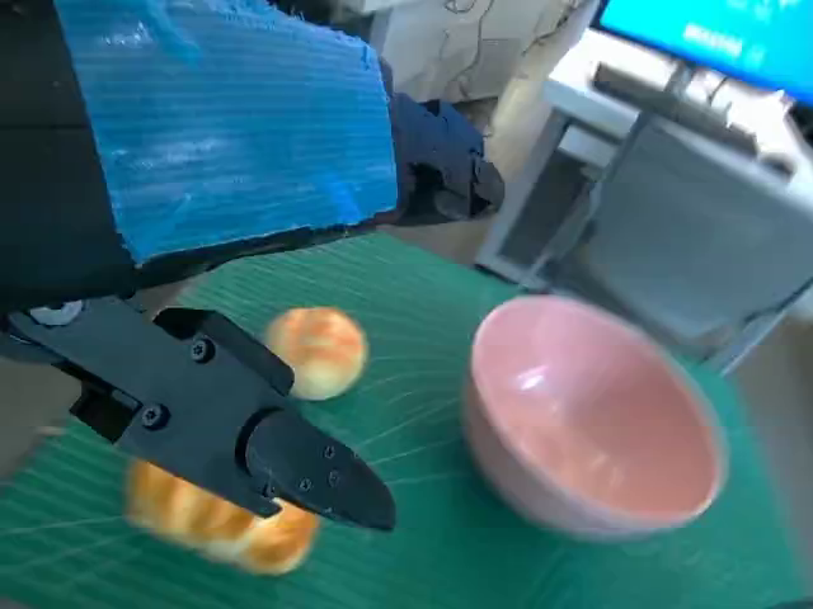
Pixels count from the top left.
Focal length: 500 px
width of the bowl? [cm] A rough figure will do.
~18 cm.
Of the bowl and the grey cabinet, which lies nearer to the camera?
The bowl.
